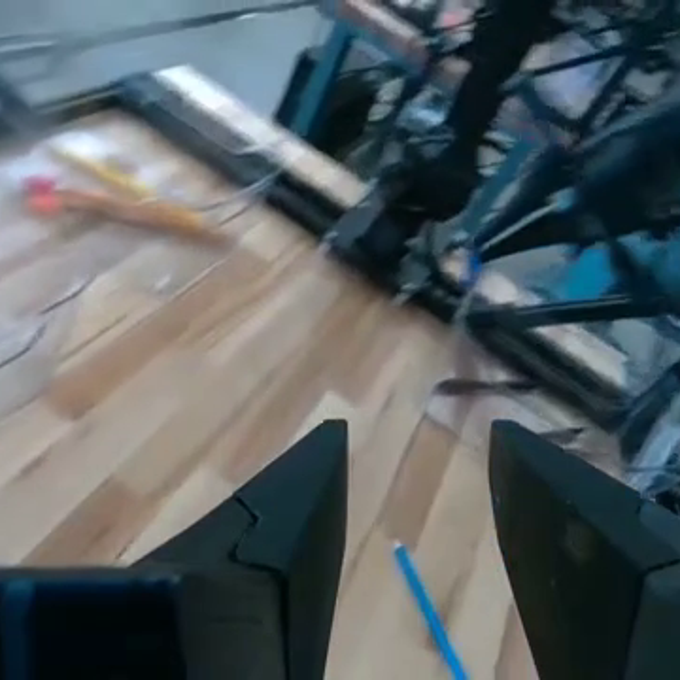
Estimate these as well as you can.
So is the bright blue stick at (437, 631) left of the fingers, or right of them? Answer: right
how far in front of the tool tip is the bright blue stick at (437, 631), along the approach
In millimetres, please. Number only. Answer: 250
